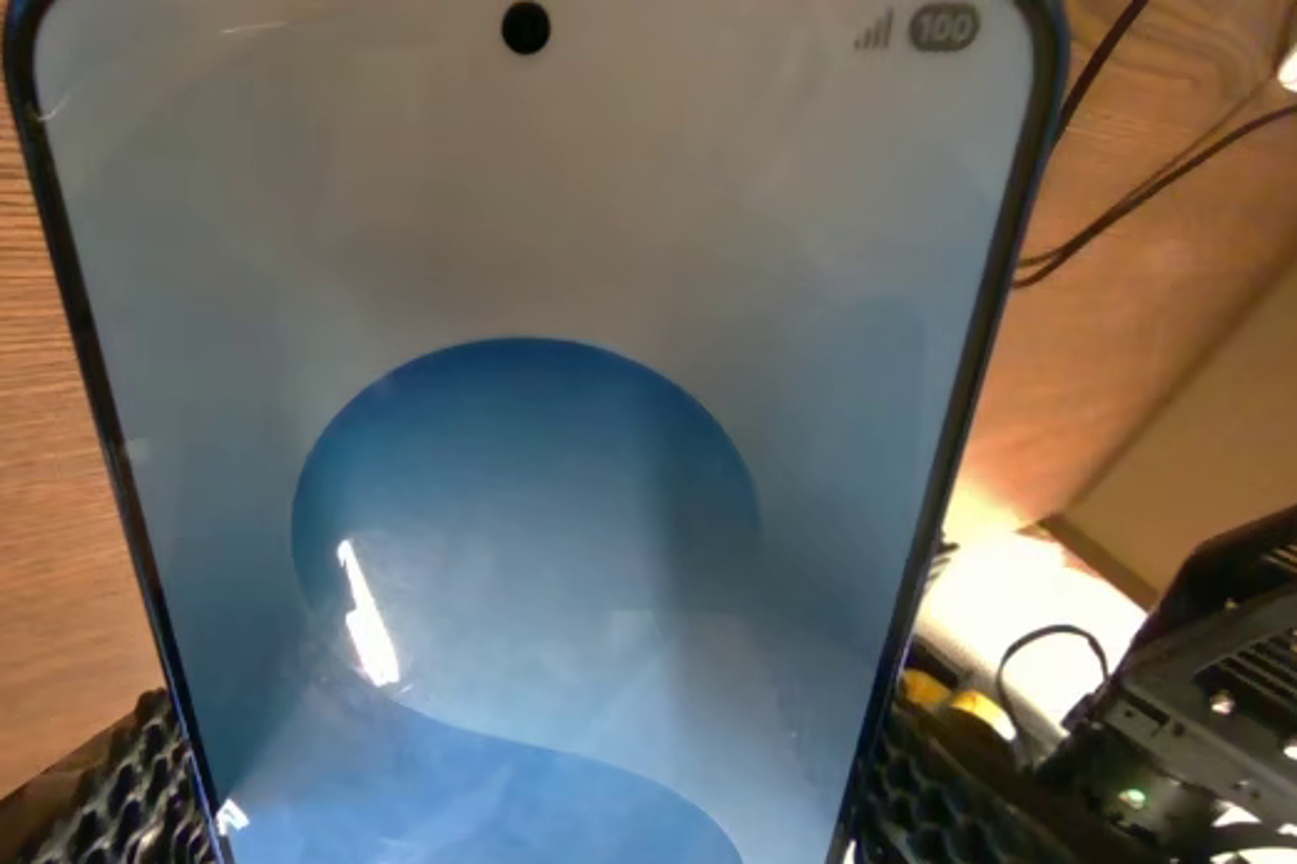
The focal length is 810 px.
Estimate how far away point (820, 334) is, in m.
0.066
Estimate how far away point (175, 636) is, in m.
0.079
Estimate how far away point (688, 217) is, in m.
0.063
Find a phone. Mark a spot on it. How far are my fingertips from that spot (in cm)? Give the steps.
Where the fingertips would meet: pixel (526, 736), depth ≈ 9.5 cm
Phone: pixel (536, 270), depth ≈ 6.5 cm
Ahead = object depth - fingertip depth = 6.5 - 9.5 = -3.0 cm
Right of the fingertips ≈ 0.1 cm
Down from the fingertips ≈ -4.8 cm
Total distance = √(ahead² + right² + down²) = √((-3.0)² + 0.1² + (-4.8)²) = 5.7 cm
